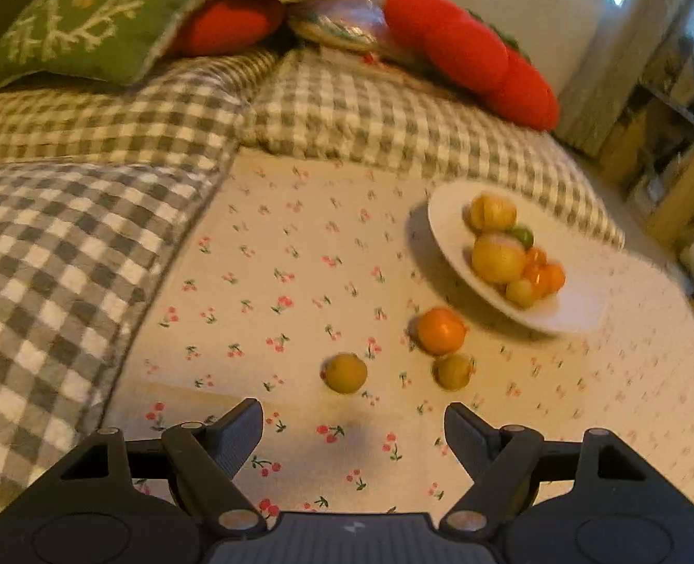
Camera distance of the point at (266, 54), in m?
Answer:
0.59m.
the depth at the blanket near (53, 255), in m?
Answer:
0.20m.
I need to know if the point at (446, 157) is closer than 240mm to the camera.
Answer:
Nope.
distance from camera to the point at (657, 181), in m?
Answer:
1.54m.
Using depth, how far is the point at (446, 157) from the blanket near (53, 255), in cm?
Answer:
44cm.
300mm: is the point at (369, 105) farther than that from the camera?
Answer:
Yep.
